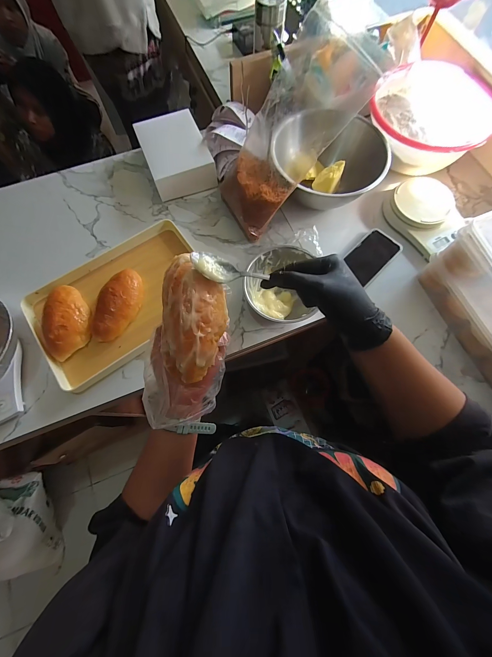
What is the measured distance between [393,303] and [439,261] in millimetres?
111

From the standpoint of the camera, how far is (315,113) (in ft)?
1.734

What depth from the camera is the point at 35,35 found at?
4.227ft

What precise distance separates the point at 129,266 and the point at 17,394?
321 millimetres

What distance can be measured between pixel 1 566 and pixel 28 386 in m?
0.973

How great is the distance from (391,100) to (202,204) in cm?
49.2

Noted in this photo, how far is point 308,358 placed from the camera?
3.933 ft

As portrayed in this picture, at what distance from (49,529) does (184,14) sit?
1.941m

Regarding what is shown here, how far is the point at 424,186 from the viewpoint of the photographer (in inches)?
23.20

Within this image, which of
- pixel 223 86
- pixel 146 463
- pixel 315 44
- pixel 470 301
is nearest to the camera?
pixel 146 463

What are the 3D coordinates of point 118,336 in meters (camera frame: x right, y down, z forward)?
(-0.252, 0.018, 0.502)

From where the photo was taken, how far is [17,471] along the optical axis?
0.876m

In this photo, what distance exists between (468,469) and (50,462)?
1146 mm

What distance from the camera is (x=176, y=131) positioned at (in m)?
0.616

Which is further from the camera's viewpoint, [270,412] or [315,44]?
[270,412]

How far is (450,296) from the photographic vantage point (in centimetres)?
49.4

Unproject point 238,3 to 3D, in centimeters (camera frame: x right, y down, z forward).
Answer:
(-2.7, -99.4, 83.6)

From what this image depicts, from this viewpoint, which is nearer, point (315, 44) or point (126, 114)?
point (315, 44)

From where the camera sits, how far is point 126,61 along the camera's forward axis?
0.874m

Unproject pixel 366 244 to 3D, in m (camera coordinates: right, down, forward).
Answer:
(0.258, -0.180, 0.569)

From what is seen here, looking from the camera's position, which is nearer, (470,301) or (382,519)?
(382,519)

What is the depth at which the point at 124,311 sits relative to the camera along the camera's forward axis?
49.9 centimetres

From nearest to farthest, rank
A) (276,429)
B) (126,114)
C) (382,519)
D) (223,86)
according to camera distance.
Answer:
1. (382,519)
2. (276,429)
3. (223,86)
4. (126,114)
